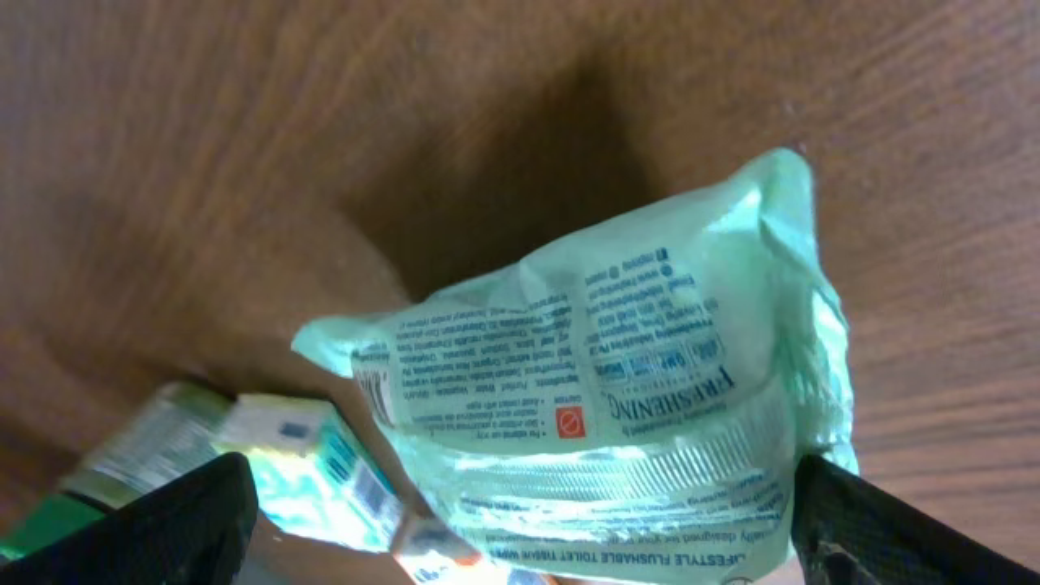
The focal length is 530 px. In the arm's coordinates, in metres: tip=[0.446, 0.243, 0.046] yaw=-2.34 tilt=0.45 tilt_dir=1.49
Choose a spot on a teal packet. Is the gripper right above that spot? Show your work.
Teal packet: pixel (608, 389)
Where the gripper would land: (520, 470)
Offset right in the image: about 0.012 m
Offset up in the image: about 0.017 m
Image right, in the arm's axes = (cos(yaw), sin(yaw)) = (cos(-2.34), sin(-2.34)) = (-0.696, -0.718)
Image up, in the arm's axes = (-sin(yaw), cos(yaw)) = (0.718, -0.696)
Move = offset right * image right + offset up * image up = 0.012 * (-0.696, -0.718) + 0.017 * (0.718, -0.696) = (0.004, -0.020) m
New position = tip + move = (0.446, 0.243) + (0.004, -0.020) = (0.450, 0.223) m
Distance to move = sqrt(0.004^2 + (-0.020)^2) = 0.02040 m
Lined up (within 0.02 m)? 0.02040 >= 0.02, so no
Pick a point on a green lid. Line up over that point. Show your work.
Green lid: pixel (59, 517)
Where the gripper would land: (520, 470)
Offset right in the image: about -0.171 m
Offset up in the image: about -0.100 m
Image right, in the arm's axes = (cos(yaw), sin(yaw)) = (cos(-2.34), sin(-2.34)) = (-0.696, -0.718)
Image up, in the arm's axes = (-sin(yaw), cos(yaw)) = (0.718, -0.696)
Move = offset right * image right + offset up * image up = -0.171 * (-0.696, -0.718) + (-0.100) * (0.718, -0.696) = (0.047, 0.192) m
New position = tip + move = (0.446, 0.243) + (0.047, 0.192) = (0.493, 0.435) m
Distance to move = sqrt(0.047^2 + 0.192^2) = 0.198 m
Lined up before moving (within 0.02 m)? 0.198 >= 0.02, so no
